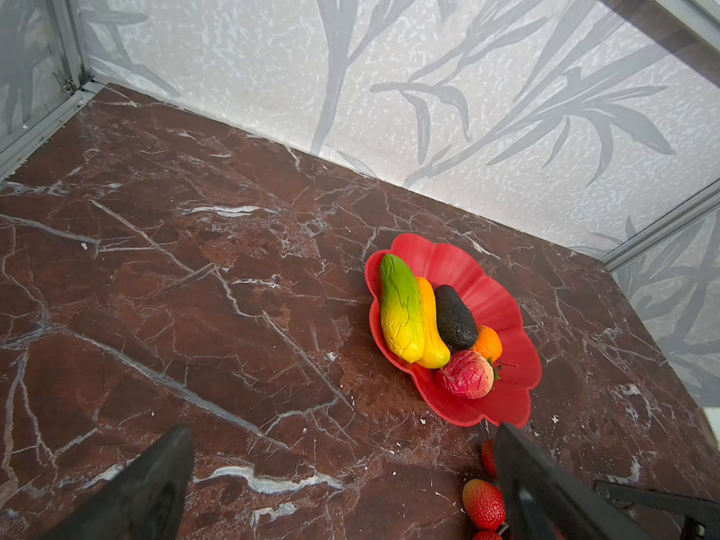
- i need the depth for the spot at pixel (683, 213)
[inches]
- I'd say 28.3 inches.
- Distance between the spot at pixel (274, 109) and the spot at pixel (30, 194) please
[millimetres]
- Just about 357 millimetres.
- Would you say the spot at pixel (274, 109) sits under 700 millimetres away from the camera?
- Yes
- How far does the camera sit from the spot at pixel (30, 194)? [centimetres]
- Roughly 30.1 centimetres.
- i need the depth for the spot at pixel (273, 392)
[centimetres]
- Estimated at 29.7 centimetres.
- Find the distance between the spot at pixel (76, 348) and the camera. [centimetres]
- Close to 24.8 centimetres.
